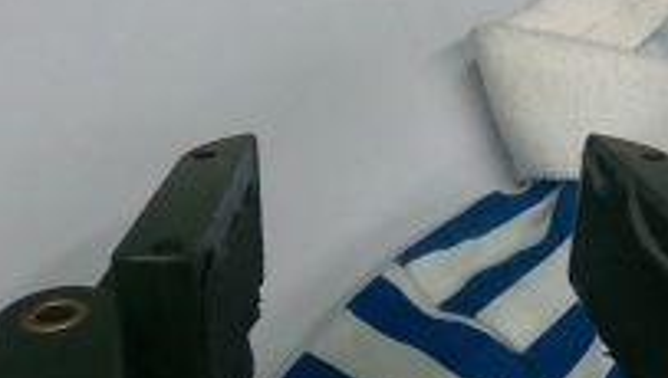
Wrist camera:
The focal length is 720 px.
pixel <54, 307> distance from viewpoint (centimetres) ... 7.6
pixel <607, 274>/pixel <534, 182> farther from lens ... pixel <534, 182>
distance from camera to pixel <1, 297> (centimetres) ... 13.3
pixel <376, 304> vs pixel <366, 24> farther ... pixel <366, 24>
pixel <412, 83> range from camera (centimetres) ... 16.5
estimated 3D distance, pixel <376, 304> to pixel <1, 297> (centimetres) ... 6.9
